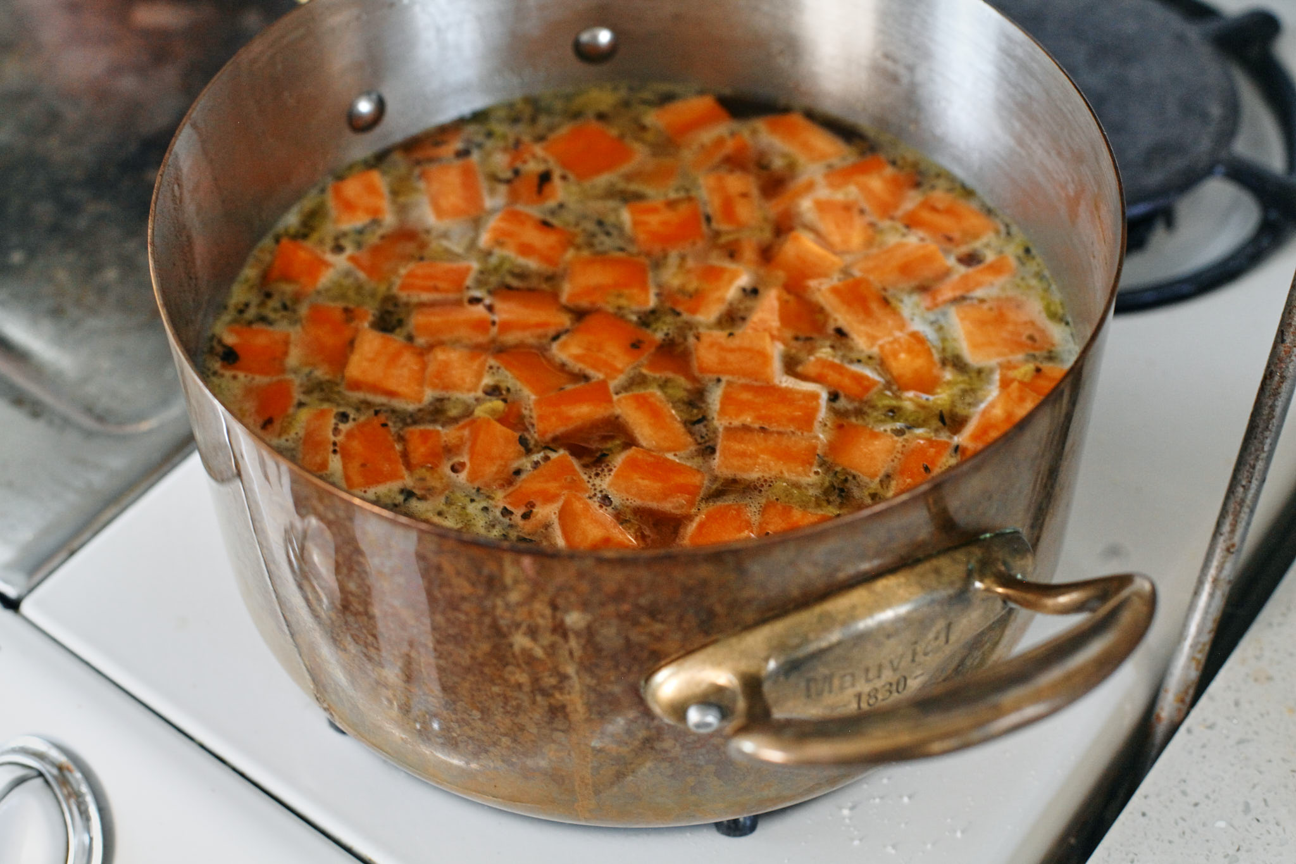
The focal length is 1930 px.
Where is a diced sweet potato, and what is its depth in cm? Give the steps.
Position in the image: (769, 407)
Edge pixels: (718, 404), (822, 409)
Apparent size = sqrt((822 - 718)^2 + (409 - 404)^2) = 104 px
Real size: about 2.7 cm
Depth = focal length * real size / apparent size = 1930 * 2.7 / 104 = 50.1 cm
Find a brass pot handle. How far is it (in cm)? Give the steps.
Position in the image: (874, 630)
Edge pixels: (656, 711), (1153, 610)
Apparent size = sqrt((1153 - 656)^2 + (711 - 610)^2) = 507 px
Real size: about 10.2 cm
Depth = focal length * real size / apparent size = 1930 * 10.2 / 507 = 38.8 cm
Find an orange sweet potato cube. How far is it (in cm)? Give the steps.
Position in the image: (605, 345)
Edge pixels: (554, 346), (657, 344)
Apparent size = sqrt((657 - 554)^2 + (346 - 344)^2) = 103 px
Real size: about 2.8 cm
Depth = focal length * real size / apparent size = 1930 * 2.8 / 103 = 52.5 cm
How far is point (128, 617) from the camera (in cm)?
51.8
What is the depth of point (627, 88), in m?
0.613
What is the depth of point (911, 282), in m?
0.542
